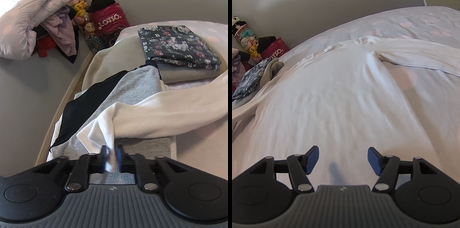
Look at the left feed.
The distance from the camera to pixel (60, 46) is 102.9 centimetres.
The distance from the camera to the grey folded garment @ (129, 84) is 24.9 centimetres.
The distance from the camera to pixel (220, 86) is 28.1 centimetres.
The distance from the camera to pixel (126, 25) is 132.9 centimetres.
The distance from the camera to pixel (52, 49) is 112.3 centimetres.
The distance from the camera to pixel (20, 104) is 85.1 centimetres.
